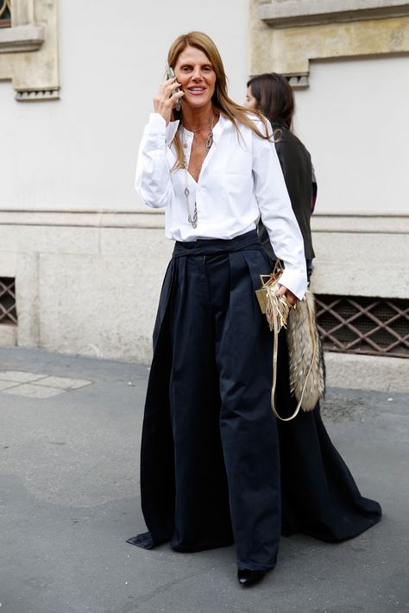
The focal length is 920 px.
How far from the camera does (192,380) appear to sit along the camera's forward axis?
3646 mm

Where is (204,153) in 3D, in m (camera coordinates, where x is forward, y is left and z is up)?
(3.61, 0.00, 0.60)

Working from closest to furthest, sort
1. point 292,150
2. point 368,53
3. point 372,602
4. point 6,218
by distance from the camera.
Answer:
point 372,602, point 292,150, point 368,53, point 6,218

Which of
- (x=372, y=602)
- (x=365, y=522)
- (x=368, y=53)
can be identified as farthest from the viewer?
(x=368, y=53)

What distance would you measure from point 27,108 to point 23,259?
4.26 ft

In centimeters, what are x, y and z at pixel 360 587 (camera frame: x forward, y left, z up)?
(343, -58, -105)

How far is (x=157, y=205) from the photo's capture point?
11.6 ft

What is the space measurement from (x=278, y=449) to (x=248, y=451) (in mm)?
139

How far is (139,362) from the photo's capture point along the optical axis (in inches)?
291

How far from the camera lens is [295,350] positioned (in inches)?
146

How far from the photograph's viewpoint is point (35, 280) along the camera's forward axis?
7875 millimetres

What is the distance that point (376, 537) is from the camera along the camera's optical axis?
3.91 metres

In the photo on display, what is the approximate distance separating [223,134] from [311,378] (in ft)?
3.40

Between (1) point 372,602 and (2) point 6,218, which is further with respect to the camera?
(2) point 6,218

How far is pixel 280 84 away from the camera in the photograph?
483 cm

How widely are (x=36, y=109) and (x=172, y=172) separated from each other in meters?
4.59

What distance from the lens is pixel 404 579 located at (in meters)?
3.49

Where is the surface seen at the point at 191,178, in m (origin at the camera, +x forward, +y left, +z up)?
(3.59, 0.05, 0.50)

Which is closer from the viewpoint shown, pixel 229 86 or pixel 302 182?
pixel 302 182

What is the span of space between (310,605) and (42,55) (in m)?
5.71

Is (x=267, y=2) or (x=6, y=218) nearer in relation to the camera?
(x=267, y=2)

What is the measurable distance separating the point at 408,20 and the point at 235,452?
3817 mm

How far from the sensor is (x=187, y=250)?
368 centimetres
